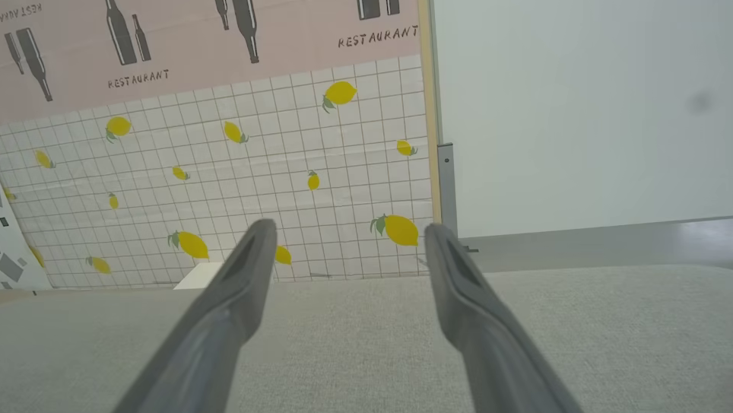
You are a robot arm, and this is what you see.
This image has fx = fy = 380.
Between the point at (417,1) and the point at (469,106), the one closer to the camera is the point at (417,1).
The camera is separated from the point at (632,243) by 110.3 cm.
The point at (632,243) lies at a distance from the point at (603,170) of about 24.2 cm.
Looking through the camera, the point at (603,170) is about 103.3 cm away.
